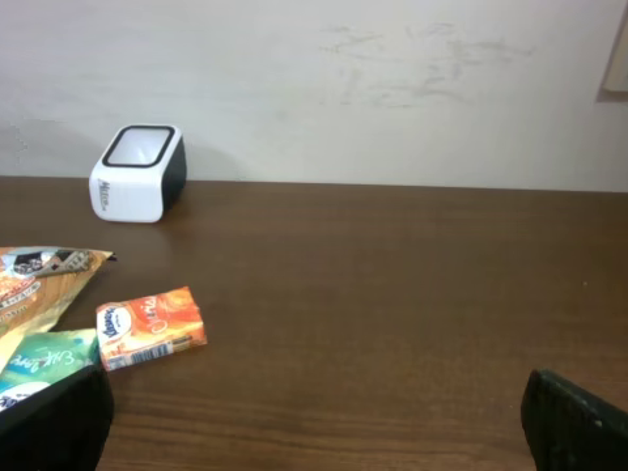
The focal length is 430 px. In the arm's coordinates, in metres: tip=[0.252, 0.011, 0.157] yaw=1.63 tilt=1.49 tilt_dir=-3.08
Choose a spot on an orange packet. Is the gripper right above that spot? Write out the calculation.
Orange packet: pixel (149, 329)
Where the gripper would land: below the image
Offset right in the image: about -0.128 m
Offset up in the image: about 0.176 m
Image right, in the arm's axes = (cos(yaw), sin(yaw)) = (cos(1.63), sin(1.63)) = (-0.059, 0.998)
Image up, in the arm's axes = (-sin(yaw), cos(yaw)) = (-0.998, -0.059)
Move = offset right * image right + offset up * image up = -0.128 * (-0.059, 0.998) + 0.176 * (-0.998, -0.059) = (-0.168, -0.138) m
Goal = tip + move = (0.252, 0.011) + (-0.168, -0.138) = (0.084, -0.127) m
Distance to move = sqrt((-0.168)^2 + (-0.138)^2) = 0.217 m
Lined up (within 0.02 m)? 0.217 >= 0.02, so no
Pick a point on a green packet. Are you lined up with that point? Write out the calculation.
Green packet: pixel (52, 353)
Where the gripper would land: below the image
Offset right in the image: about -0.183 m
Offset up in the image: about 0.145 m
Image right, in the arm's axes = (cos(yaw), sin(yaw)) = (cos(1.63), sin(1.63)) = (-0.059, 0.998)
Image up, in the arm's axes = (-sin(yaw), cos(yaw)) = (-0.998, -0.059)
Move = offset right * image right + offset up * image up = -0.183 * (-0.059, 0.998) + 0.145 * (-0.998, -0.059) = (-0.134, -0.191) m
Goal = tip + move = (0.252, 0.011) + (-0.134, -0.191) = (0.118, -0.180) m
Distance to move = sqrt((-0.134)^2 + (-0.191)^2) = 0.233 m
Lined up (within 0.02 m)? 0.233 >= 0.02, so no
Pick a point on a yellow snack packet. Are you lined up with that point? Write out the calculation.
Yellow snack packet: pixel (24, 281)
Where the gripper would land: below the image
Offset right in the image: about -0.227 m
Offset up in the image: about 0.196 m
Image right, in the arm's axes = (cos(yaw), sin(yaw)) = (cos(1.63), sin(1.63)) = (-0.059, 0.998)
Image up, in the arm's axes = (-sin(yaw), cos(yaw)) = (-0.998, -0.059)
Move = offset right * image right + offset up * image up = -0.227 * (-0.059, 0.998) + 0.196 * (-0.998, -0.059) = (-0.182, -0.238) m
Goal = tip + move = (0.252, 0.011) + (-0.182, -0.238) = (0.070, -0.227) m
Distance to move = sqrt((-0.182)^2 + (-0.238)^2) = 0.300 m
Lined up (within 0.02 m)? 0.300 >= 0.02, so no
